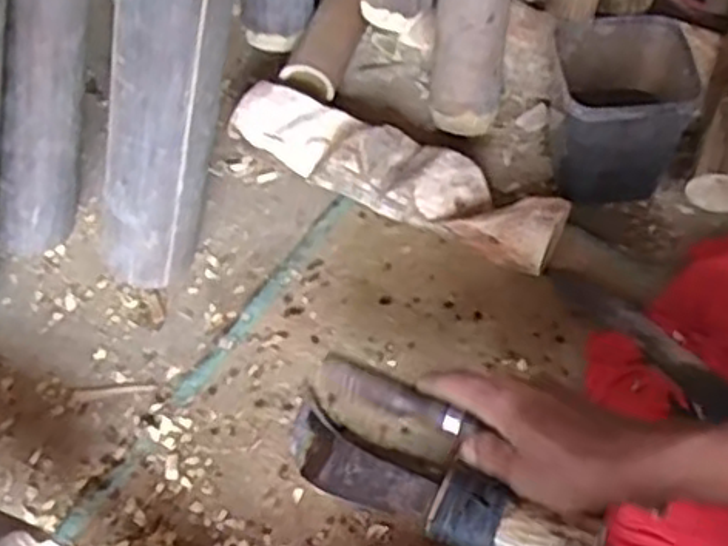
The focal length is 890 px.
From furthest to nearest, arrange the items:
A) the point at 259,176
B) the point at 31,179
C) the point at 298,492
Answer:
the point at 259,176 → the point at 31,179 → the point at 298,492

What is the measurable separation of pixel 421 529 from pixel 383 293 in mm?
200

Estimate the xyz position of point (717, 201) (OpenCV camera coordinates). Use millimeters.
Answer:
(301, -61, 743)

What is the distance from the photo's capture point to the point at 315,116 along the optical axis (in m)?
0.788

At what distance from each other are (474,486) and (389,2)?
0.451 m

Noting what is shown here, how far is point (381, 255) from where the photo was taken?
2.447ft

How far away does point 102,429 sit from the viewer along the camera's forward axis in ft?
2.207

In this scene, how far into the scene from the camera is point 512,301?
717 mm

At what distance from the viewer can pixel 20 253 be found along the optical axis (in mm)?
760

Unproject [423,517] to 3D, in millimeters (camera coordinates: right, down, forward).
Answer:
(41, 168, 608)

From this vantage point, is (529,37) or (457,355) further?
(529,37)

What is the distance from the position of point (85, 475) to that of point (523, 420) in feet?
1.088

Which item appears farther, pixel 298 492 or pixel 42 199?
pixel 42 199

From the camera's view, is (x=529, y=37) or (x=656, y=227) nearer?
(x=656, y=227)

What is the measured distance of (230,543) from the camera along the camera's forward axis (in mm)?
615

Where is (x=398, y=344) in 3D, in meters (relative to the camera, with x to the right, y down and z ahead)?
(0.027, 0.056, 0.698)

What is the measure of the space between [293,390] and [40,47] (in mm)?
297

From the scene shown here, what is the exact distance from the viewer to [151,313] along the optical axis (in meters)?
0.730

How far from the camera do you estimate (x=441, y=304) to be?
0.719 m

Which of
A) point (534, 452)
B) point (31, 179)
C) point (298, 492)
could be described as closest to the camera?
point (534, 452)

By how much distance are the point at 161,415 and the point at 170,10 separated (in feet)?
0.963

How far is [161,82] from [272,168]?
202mm

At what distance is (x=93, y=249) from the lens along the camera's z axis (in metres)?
0.771
